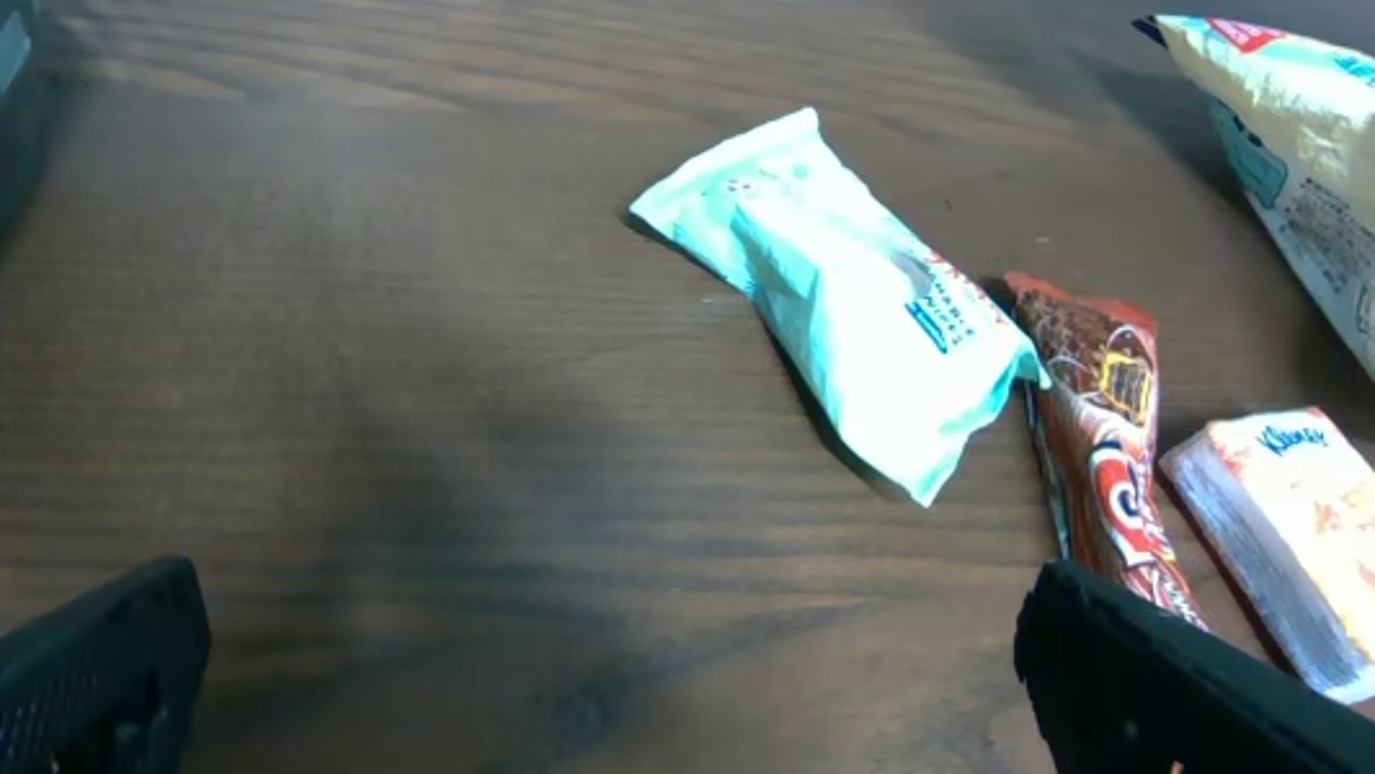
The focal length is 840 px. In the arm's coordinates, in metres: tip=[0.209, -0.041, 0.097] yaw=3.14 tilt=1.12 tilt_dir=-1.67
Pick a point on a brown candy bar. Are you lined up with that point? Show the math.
Brown candy bar: pixel (1105, 439)
Going straight down, the gripper lands at: (500, 766)
Error right in the picture ≈ 0.158 m
Error up in the picture ≈ 0.082 m
Picture right, in the arm's axes = (cos(yaw), sin(yaw)) = (cos(3.14), sin(3.14)) = (-1.000, 0.002)
Picture up, in the arm's axes = (-sin(yaw), cos(yaw)) = (-0.002, -1.000)
Move = error right × picture right + error up × picture up = 0.158 × (-1.000, 0.002) + 0.082 × (-0.002, -1.000) = (-0.158, -0.082) m
Target = tip + move = (0.209, -0.041) + (-0.158, -0.082) = (0.051, -0.123) m
Distance to move = √((-0.158)² + (-0.082)²) = 0.178 m
Lined up (within 0.02 m)? 0.178 ≥ 0.02, so no
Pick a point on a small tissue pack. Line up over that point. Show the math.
Small tissue pack: pixel (1298, 530)
Going straight down, the gripper lands at: (500, 766)
Error right in the picture ≈ 0.207 m
Error up in the picture ≈ 0.059 m
Picture right, in the arm's axes = (cos(yaw), sin(yaw)) = (cos(3.14), sin(3.14)) = (-1.000, 0.002)
Picture up, in the arm's axes = (-sin(yaw), cos(yaw)) = (-0.002, -1.000)
Move = error right × picture right + error up × picture up = 0.207 × (-1.000, 0.002) + 0.059 × (-0.002, -1.000) = (-0.207, -0.059) m
Target = tip + move = (0.209, -0.041) + (-0.207, -0.059) = (0.002, -0.100) m
Distance to move = √((-0.207)² + (-0.059)²) = 0.215 m
Already lined up (within 0.02 m)? 0.215 ≥ 0.02, so no
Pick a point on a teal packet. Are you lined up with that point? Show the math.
Teal packet: pixel (847, 297)
Going straight down, the gripper lands at: (500, 766)
Error right in the picture ≈ 0.083 m
Error up in the picture ≈ 0.113 m
Picture right, in the arm's axes = (cos(yaw), sin(yaw)) = (cos(3.14), sin(3.14)) = (-1.000, 0.002)
Picture up, in the arm's axes = (-sin(yaw), cos(yaw)) = (-0.002, -1.000)
Move = error right × picture right + error up × picture up = 0.083 × (-1.000, 0.002) + 0.113 × (-0.002, -1.000) = (-0.083, -0.113) m
Target = tip + move = (0.209, -0.041) + (-0.083, -0.113) = (0.126, -0.154) m
Distance to move = √((-0.083)² + (-0.113)²) = 0.140 m
Lined up (within 0.02 m)? 0.140 ≥ 0.02, so no
